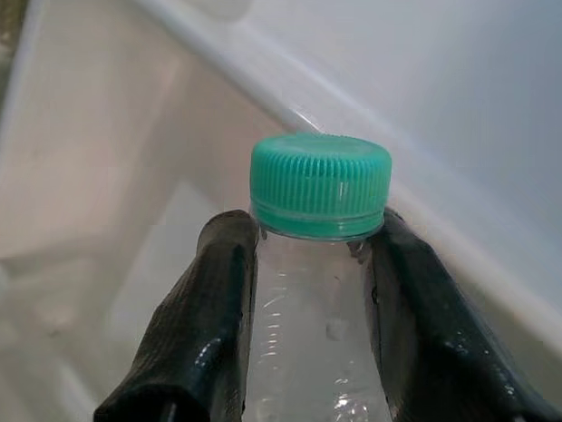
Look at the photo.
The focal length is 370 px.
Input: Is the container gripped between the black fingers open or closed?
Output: Closed
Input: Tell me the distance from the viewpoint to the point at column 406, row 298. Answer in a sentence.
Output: From the lens, the point at column 406, row 298 is about 6cm away.
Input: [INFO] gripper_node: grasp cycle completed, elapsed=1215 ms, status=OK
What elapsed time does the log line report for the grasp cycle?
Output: The log line reports an elapsed time of 1215 ms.
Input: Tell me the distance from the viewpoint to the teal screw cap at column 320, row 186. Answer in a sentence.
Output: The depth of the teal screw cap at column 320, row 186 is 7cm.
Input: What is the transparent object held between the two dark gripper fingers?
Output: Bottle
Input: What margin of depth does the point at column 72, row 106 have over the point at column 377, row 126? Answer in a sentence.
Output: The difference in camera distance, the point at column 72, row 106 minus the point at column 377, row 126, is 4cm.
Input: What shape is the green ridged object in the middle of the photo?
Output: It is a short, round cylinder with a flat top.
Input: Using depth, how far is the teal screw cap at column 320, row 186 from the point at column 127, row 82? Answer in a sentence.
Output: Going straight from the teal screw cap at column 320, row 186 to the point at column 127, row 82 covers 20cm.
